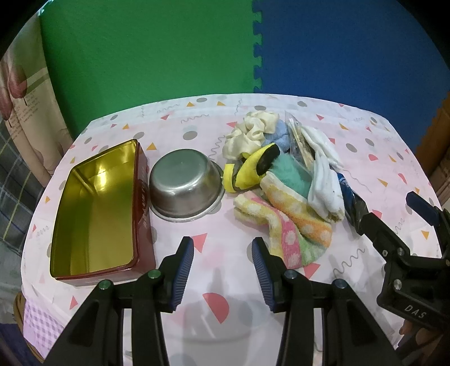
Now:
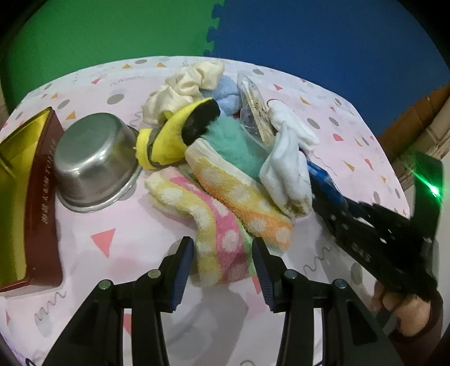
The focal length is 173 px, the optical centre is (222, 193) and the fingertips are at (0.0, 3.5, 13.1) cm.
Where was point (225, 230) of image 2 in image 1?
[287, 231]
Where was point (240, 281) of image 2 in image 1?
[296, 267]
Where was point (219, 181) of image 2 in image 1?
[282, 199]
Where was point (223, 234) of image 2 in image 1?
[286, 234]
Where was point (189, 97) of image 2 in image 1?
[258, 141]
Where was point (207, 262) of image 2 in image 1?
[276, 252]
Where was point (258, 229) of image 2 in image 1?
[308, 231]
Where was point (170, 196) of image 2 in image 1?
[253, 209]
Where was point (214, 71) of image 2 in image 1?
[272, 120]
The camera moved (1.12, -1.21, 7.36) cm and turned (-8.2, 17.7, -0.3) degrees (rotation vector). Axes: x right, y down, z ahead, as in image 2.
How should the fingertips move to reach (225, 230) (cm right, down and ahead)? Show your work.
In image 1: (287, 231)
Lens distortion: too large to triangulate
Depth ≈ 12.2 cm
Right of the camera = (x − centre x) × depth ÷ focal length = (225 − 222) × 12.2 ÷ 173 = 0.2 cm
Down from the camera = (y − centre y) × depth ÷ focal length = (230 − 193) × 12.2 ÷ 173 = 2.6 cm
Offset = (right, down, depth) − fingertips = (0.2, 2.6, 12.2) − (0.0, 3.5, 13.1) = (0.2, -0.9, -0.9) cm
Would the fingertips close on that exact spot? maybe
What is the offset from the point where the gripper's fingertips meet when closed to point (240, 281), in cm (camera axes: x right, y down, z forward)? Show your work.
In image 1: (296, 267)
Lens distortion: too large to triangulate
Depth ≈ 13.8 cm
Right of the camera ≈ 1.6 cm
Down from the camera ≈ 7.8 cm
Offset = (right, down, depth) − fingertips = (1.6, 7.8, 13.8) − (0.0, 3.5, 13.1) = (1.6, 4.3, 0.7) cm
Would the fingertips close on that exact spot? no
